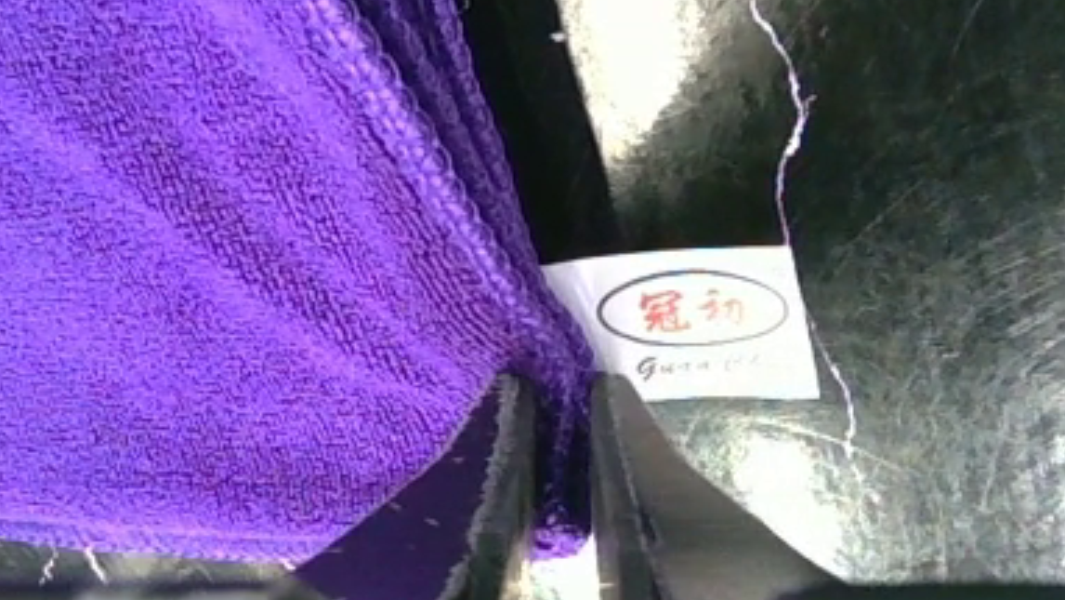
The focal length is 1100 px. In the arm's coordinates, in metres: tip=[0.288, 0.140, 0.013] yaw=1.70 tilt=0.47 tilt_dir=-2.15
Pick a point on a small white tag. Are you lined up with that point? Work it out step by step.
Small white tag: pixel (690, 322)
Where the gripper would land: (561, 399)
Gap right in the image: about 0.016 m
Gap up in the image: about 0.013 m
Image right, in the arm's axes = (cos(yaw), sin(yaw)) = (cos(1.70), sin(1.70)) = (-0.129, 0.992)
Image up, in the arm's axes = (-sin(yaw), cos(yaw)) = (-0.992, -0.129)
Move = gap right * image right + gap up * image up = 0.016 * (-0.129, 0.992) + 0.013 * (-0.992, -0.129) = (-0.015, 0.014) m
New position = tip + move = (0.288, 0.140) + (-0.015, 0.014) = (0.273, 0.154) m
Length of the move = sqrt((-0.015)^2 + 0.014^2) = 0.021 m
Lined up (within 0.02 m)? 0.021 >= 0.02, so no
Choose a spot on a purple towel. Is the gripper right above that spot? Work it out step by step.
Purple towel: pixel (96, 216)
Where the gripper would land: (561, 399)
Gap right in the image: about -0.067 m
Gap up in the image: about 0.020 m
Image right, in the arm's axes = (cos(yaw), sin(yaw)) = (cos(1.70), sin(1.70)) = (-0.129, 0.992)
Image up, in the arm's axes = (-sin(yaw), cos(yaw)) = (-0.992, -0.129)
Move = gap right * image right + gap up * image up = -0.067 * (-0.129, 0.992) + 0.020 * (-0.992, -0.129) = (-0.011, -0.069) m
New position = tip + move = (0.288, 0.140) + (-0.011, -0.069) = (0.277, 0.071) m
Length of the move = sqrt((-0.011)^2 + (-0.069)^2) = 0.070 m
Lined up (within 0.02 m)? 0.070 >= 0.02, so no
